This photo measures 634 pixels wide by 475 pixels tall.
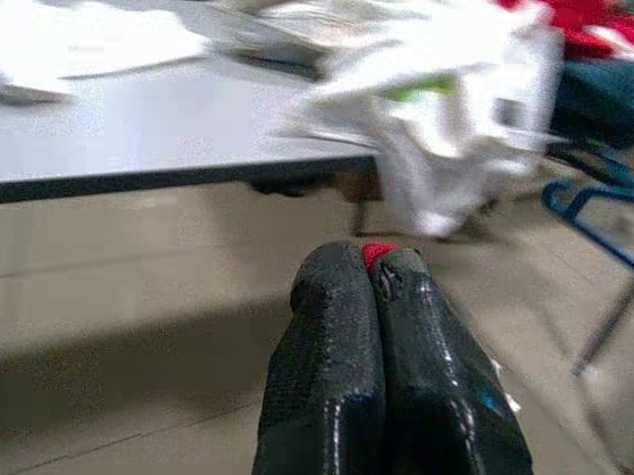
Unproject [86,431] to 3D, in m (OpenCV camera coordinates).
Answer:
(-0.435, 0.366, 0.869)

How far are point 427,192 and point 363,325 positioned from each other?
0.36m

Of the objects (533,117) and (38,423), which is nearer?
(533,117)

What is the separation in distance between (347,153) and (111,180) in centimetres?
18.4

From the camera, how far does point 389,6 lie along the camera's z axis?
0.46m

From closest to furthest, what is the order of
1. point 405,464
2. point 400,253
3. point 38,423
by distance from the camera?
point 405,464
point 400,253
point 38,423

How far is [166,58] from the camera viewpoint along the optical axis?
1.847ft

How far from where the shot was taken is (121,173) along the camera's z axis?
0.34 metres

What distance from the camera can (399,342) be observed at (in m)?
0.07

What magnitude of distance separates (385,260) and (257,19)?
1.882 feet

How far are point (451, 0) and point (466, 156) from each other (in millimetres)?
189

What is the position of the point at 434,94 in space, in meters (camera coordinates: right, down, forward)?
(0.101, -0.123, 0.392)

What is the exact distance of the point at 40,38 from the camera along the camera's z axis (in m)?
0.47

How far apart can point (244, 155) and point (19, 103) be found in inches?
8.82

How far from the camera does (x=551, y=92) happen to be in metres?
0.48

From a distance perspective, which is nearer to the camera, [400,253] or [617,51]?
[400,253]

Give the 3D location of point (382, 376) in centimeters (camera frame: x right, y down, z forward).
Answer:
(0.9, 1.9, 6.2)

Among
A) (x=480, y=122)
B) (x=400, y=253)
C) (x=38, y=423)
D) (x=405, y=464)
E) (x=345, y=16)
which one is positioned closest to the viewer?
(x=405, y=464)

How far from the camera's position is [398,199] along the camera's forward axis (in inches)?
16.26

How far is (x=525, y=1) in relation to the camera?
54.1 centimetres

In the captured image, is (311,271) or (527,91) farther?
(527,91)

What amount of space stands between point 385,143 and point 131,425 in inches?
30.75

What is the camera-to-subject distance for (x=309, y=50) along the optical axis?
0.55 metres
